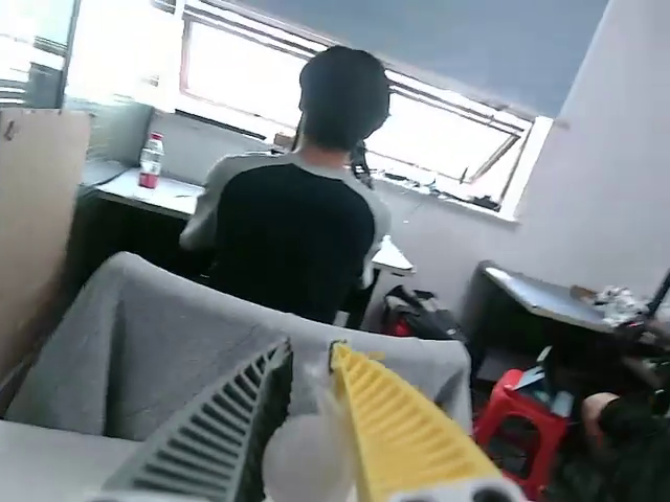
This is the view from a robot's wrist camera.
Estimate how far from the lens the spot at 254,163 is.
Roughly 0.91 m.

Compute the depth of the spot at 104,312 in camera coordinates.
Roughly 0.58 m.

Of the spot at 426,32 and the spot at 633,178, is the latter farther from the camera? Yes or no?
Yes.

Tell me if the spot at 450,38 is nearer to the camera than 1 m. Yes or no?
No.

